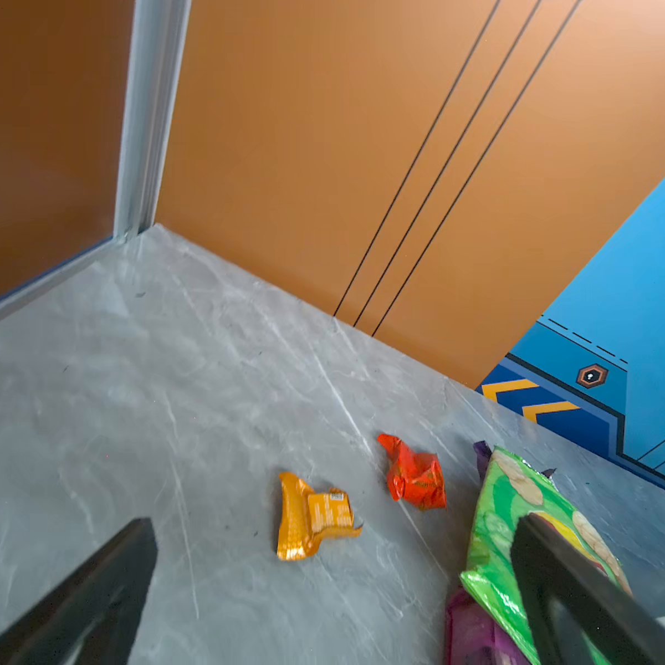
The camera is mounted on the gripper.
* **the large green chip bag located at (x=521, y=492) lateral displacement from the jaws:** Right by 200 mm.
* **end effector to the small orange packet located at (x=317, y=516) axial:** 165 mm.
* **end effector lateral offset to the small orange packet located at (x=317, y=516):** Left by 14 mm.
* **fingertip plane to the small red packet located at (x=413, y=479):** 220 mm.
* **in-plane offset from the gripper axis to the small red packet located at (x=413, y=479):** Right by 85 mm, then down by 222 mm.
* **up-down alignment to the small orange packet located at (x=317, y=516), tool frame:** Down by 203 mm.
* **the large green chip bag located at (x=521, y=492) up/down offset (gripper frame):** Down by 237 mm.
